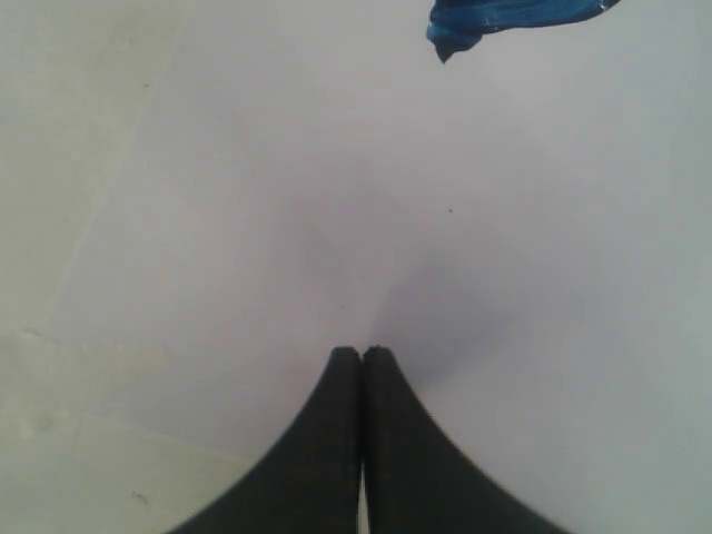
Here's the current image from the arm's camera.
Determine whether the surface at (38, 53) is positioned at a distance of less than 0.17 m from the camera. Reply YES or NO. YES
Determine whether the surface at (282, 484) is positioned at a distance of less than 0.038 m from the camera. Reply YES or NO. NO
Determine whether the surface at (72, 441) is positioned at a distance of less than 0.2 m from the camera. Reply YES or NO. YES
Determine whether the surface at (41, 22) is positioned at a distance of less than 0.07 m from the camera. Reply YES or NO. NO
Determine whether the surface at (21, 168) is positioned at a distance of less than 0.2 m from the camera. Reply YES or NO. YES
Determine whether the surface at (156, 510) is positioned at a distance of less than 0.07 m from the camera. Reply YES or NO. NO
